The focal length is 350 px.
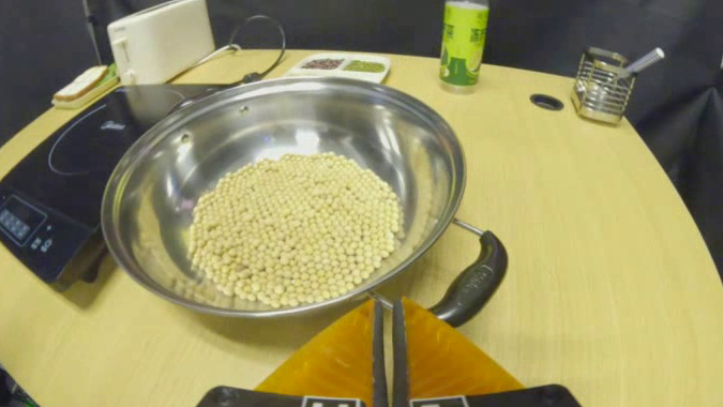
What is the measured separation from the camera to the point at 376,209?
272mm

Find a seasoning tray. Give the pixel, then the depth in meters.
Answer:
(341,64), 0.544 meters

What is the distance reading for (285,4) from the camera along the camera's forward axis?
0.670m

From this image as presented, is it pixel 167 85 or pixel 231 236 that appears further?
pixel 167 85

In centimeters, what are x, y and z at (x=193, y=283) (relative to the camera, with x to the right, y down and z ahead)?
(-11.8, 6.6, 21.5)

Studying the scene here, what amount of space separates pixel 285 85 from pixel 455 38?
26.4 centimetres

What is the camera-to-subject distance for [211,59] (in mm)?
653

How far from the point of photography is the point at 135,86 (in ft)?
1.424

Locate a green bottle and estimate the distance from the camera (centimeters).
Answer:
(464, 34), 40.9 centimeters

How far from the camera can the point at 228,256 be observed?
242 millimetres

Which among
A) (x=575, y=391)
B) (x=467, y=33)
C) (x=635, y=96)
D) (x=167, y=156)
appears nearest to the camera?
(x=575, y=391)

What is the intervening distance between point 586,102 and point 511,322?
0.400 meters

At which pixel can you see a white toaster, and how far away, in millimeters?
[161, 38], 479 millimeters

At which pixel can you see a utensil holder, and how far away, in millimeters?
[603, 84], 376 millimeters

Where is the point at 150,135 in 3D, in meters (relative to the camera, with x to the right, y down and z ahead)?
(-0.196, -0.065, 0.267)

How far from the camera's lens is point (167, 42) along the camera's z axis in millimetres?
501

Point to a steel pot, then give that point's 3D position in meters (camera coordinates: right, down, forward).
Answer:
(181, 152), at (-0.171, -0.050, 0.290)

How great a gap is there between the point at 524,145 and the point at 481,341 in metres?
0.279

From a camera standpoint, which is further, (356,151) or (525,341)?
(356,151)

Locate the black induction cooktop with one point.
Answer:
(54, 190)

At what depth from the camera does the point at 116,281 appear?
230 millimetres

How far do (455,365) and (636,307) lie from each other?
0.214m

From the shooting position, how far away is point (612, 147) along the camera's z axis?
0.365m
